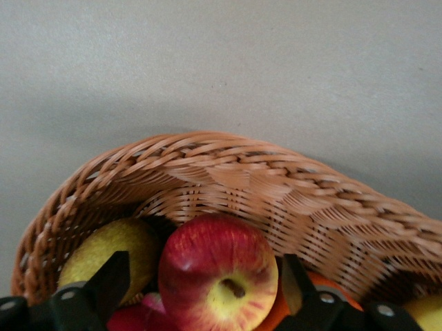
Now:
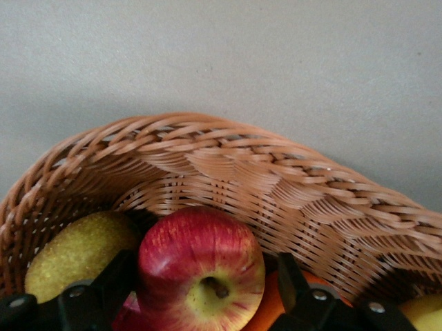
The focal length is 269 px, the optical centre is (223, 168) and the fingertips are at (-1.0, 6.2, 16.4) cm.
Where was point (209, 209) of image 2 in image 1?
[225, 216]
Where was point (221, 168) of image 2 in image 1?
[237, 179]
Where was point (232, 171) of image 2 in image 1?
[247, 181]
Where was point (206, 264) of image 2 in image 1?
[225, 267]
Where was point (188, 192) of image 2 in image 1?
[204, 199]
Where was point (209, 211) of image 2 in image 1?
[226, 218]
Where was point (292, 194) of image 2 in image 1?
[303, 202]
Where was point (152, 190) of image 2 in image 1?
[171, 198]
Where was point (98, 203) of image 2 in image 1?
[121, 211]
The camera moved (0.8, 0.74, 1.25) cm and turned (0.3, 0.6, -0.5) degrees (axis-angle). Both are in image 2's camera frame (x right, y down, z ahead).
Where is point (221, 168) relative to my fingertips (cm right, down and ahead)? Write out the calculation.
Same point in image 1: (237, 179)
Lens distortion: small
With the camera's turn undone = (237, 179) rotated by (-0.3, -0.6, 0.5) degrees = (234, 181)
Disparity in x = 234 − 221 = 13 px
Pixels from centre = 234 − 223 = 11 px
Depth = (focal length × move right − pixels from centre × move ahead) ÷ disparity = (269 × 0.8 − 11 × 1.25) ÷ 13 = (215.2 − 13.75) ÷ 13 = 201.45 ÷ 13 = 15.5 cm
Right of the camera = (x − centre x) × depth ÷ focal length = (221 − 223) × 15.5 ÷ 269 = -0.1 cm
Down from the camera = (y − centre y) × depth ÷ focal length = (168 − 168) × 15.5 ÷ 269 = 0.0 cm
Offset = (right, down, depth) − fingertips = (-0.1, 0.0, 15.5) − (-1.0, 6.2, 16.4) = (0.9, -6.2, -0.9) cm
Between the fingers? no
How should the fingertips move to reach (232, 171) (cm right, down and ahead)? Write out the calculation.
Same point in image 1: (247, 181)
Lens distortion: small
With the camera's turn undone = (247, 181) rotated by (-0.3, -0.6, 0.5) degrees = (244, 183)
Disparity in x = 244 − 232 = 12 px
Pixels from centre = 244 − 223 = 21 px
Depth = (focal length × move right − pixels from centre × move ahead) ÷ disparity = (269 × 0.8 − 21 × 1.25) ÷ 12 = (215.2 − 26.25) ÷ 12 = 188.95 ÷ 12 = 15.7 cm
Right of the camera = (x − centre x) × depth ÷ focal length = (232 − 223) × 15.7 ÷ 269 = 0.5 cm
Down from the camera = (y − centre y) × depth ÷ focal length = (171 − 168) × 15.7 ÷ 269 = 0.2 cm
Offset = (right, down, depth) − fingertips = (0.5, 0.2, 15.7) − (-1.0, 6.2, 16.4) = (1.5, -6.0, -0.7) cm
Between the fingers? no
